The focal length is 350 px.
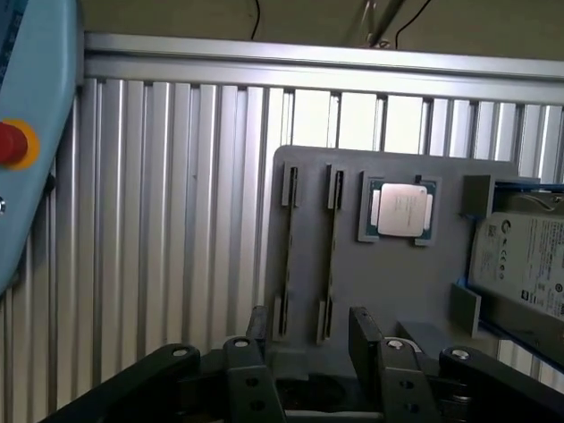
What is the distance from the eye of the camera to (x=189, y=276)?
0.31 m

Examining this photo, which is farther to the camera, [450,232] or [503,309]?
[450,232]

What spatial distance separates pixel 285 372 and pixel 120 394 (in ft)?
0.71

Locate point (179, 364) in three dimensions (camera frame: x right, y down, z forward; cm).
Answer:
(-2.8, 4.1, 9.3)

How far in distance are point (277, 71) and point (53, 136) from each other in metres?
0.18

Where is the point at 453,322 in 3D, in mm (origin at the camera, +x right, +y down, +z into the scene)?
(148, 96, 300)

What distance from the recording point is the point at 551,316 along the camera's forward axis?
0.21m

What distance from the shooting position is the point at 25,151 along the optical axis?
256 millimetres

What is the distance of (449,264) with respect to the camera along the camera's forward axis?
0.30 m

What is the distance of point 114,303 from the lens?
312 mm

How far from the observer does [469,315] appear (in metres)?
0.27

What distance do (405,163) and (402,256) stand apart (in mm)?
79

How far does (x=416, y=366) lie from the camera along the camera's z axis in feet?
0.30

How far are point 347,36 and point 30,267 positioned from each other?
109.1 centimetres

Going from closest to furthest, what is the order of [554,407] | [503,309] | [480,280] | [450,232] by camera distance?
[554,407] → [503,309] → [480,280] → [450,232]

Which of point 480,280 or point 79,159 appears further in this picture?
point 79,159

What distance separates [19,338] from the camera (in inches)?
12.30
